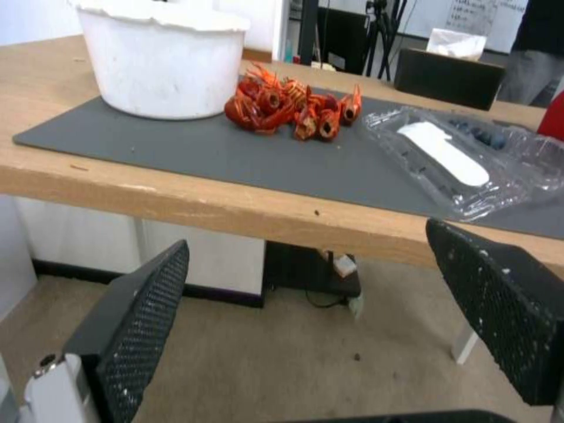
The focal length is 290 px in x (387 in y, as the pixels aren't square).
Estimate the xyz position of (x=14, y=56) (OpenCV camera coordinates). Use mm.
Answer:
(-437, -200, 465)

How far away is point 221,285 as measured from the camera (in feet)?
3.830

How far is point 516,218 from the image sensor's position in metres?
0.292

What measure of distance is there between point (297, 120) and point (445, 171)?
0.604 feet

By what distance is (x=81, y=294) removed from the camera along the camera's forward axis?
116.8 centimetres

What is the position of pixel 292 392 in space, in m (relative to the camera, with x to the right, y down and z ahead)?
(0.045, 0.443, 0.960)

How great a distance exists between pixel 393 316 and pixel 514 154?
0.959 meters

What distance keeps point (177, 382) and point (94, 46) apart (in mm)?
833

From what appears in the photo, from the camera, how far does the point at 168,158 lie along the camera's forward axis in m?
0.282

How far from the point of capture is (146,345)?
8.2 cm

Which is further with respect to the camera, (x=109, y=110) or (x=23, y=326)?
(x=23, y=326)

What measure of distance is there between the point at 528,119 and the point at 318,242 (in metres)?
0.755

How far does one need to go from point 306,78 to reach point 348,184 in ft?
1.421

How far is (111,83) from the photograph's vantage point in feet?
1.103

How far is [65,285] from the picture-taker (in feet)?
3.900

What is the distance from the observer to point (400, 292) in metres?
1.358

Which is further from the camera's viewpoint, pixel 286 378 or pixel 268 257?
pixel 268 257

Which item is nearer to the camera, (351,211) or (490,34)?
(351,211)

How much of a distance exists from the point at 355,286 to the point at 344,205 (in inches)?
40.91

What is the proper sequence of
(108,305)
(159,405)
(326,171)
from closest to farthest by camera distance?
1. (108,305)
2. (326,171)
3. (159,405)

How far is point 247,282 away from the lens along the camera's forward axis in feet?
3.785

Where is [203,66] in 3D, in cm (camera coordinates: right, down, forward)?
(-8.9, -13.3, 33.2)

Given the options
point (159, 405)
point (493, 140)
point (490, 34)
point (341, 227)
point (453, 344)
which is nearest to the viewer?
point (341, 227)
